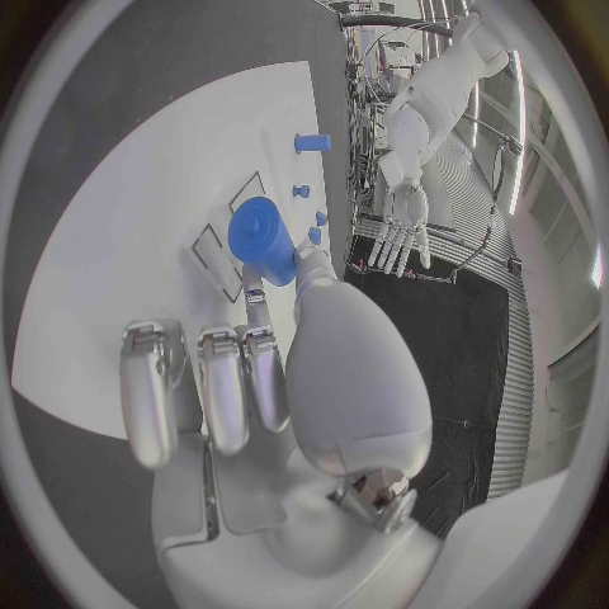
Question: Quick one: depth of the surface at (264, 161)?
Answer: 5.6 inches

Question: Compared with the surface at (277, 189), is the surface at (185, 161) farther from the camera? Write 1 for yes and 0 for no.
Answer: 0

Question: Which object, the surface at (324, 220) or the surface at (180, 308), has more distance to the camera?
Answer: the surface at (324, 220)

